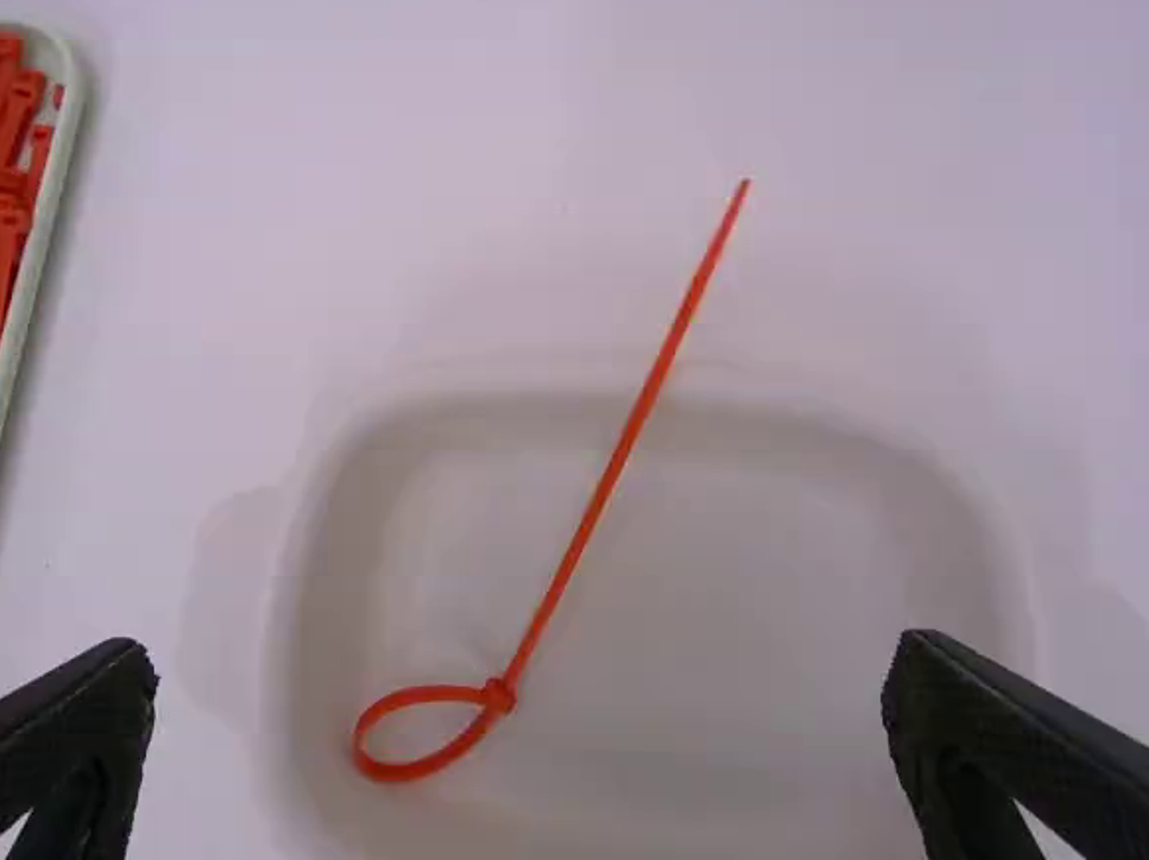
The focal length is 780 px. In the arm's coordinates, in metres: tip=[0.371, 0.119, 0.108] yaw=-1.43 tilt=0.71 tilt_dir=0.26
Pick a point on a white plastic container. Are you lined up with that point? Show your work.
White plastic container: at (283, 567)
Where the gripper would land if it went straight down: (578, 630)
Offset right in the picture ~ -0.076 m
Offset up in the picture ~ 0.019 m
Picture right, in the arm's axes = (cos(yaw), sin(yaw)) = (cos(-1.43), sin(-1.43)) = (0.140, -0.990)
Picture up, in the arm's axes = (-sin(yaw), cos(yaw)) = (0.990, 0.140)
Move = offset right * picture right + offset up * picture up = -0.076 * (0.140, -0.990) + 0.019 * (0.990, 0.140) = (0.008, 0.078) m
Target = tip + move = (0.371, 0.119) + (0.008, 0.078) = (0.379, 0.197) m
Length of the move = sqrt(0.008**2 + 0.078**2) = 0.078 m
Lined up (within 0.02 m)? 0.078 >= 0.02, so no
